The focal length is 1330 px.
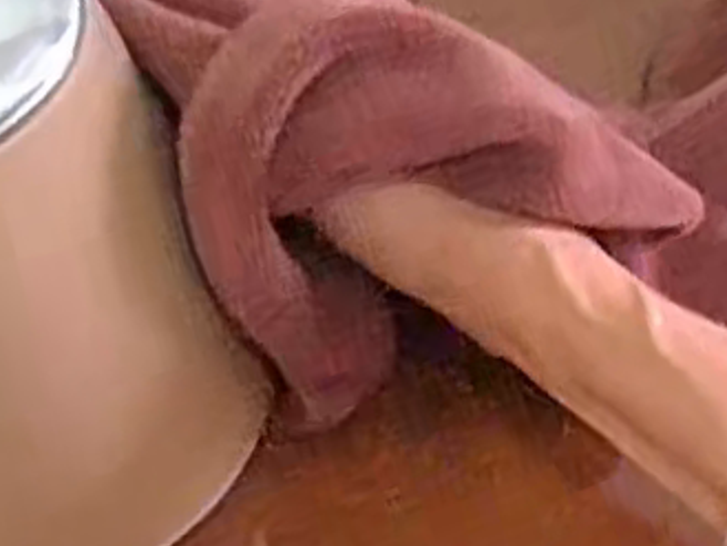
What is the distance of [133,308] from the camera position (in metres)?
0.316

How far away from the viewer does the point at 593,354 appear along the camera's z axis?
0.979 feet

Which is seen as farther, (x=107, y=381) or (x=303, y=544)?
(x=303, y=544)

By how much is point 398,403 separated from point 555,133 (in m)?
0.150

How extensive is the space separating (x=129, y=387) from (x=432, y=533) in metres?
0.137

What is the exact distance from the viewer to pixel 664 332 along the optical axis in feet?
0.971

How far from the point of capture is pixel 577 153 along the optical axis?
301 mm

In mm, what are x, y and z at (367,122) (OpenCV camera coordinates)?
(1, -33, 290)

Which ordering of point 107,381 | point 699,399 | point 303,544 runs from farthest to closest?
1. point 303,544
2. point 107,381
3. point 699,399

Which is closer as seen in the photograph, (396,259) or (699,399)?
(699,399)

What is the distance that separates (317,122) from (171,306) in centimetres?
6.4

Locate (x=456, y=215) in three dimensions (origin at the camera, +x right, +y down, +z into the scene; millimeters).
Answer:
(22, -13, 310)

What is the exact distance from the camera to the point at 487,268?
30.8 centimetres

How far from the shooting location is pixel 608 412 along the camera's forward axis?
0.301 metres

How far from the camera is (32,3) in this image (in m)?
0.277

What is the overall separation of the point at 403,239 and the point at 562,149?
0.046 m

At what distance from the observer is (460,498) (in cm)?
42.2

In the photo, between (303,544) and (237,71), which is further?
(303,544)

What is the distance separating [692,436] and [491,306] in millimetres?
55

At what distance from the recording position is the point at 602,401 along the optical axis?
0.300 metres

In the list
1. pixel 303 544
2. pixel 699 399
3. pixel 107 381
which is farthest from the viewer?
pixel 303 544

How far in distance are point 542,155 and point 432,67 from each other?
1.26 inches

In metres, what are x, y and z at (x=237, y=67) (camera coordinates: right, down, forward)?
(-0.027, -0.044, 0.290)
